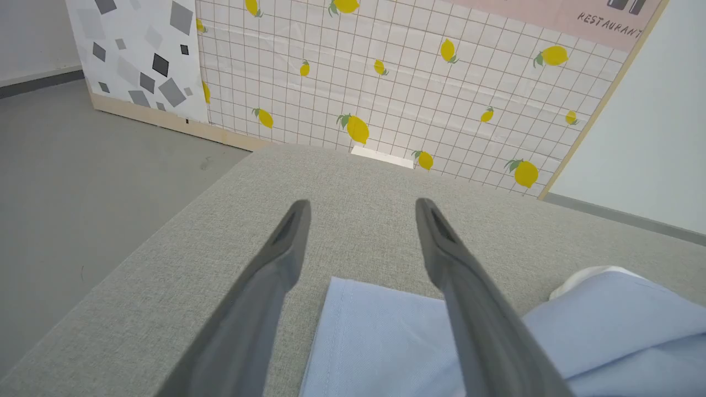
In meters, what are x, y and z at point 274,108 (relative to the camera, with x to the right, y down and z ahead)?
(-0.253, -0.268, 0.906)

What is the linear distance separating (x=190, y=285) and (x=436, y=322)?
19.7cm

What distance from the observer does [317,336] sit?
0.192 meters

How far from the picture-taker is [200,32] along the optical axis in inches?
32.24

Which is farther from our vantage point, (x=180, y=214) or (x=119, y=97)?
(x=119, y=97)

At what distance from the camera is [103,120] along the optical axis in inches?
40.48

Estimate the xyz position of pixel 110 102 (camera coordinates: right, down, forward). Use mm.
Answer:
(-928, -332, 1022)

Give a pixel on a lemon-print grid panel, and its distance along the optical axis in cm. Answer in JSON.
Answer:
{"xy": [386, 82], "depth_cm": 79.4}

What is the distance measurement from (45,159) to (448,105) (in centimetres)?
123.9

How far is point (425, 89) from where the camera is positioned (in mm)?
782

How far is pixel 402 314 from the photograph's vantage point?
0.214 meters

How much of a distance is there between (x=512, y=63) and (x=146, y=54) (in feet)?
3.694

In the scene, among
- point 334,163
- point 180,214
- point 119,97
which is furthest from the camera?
point 119,97

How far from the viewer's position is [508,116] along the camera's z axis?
0.770 m

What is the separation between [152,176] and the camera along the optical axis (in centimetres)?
82.4

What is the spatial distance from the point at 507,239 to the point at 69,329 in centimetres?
39.7

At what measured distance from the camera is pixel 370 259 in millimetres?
256

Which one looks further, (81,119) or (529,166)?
(81,119)
